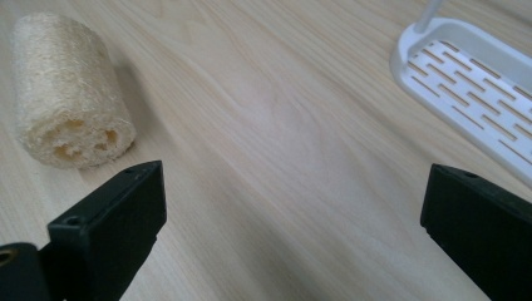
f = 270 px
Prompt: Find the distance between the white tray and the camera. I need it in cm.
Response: 18.5

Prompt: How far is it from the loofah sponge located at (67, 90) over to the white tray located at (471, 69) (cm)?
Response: 24.1

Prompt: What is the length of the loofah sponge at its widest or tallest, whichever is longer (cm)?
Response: 8.6

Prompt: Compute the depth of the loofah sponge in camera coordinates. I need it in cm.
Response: 12.5

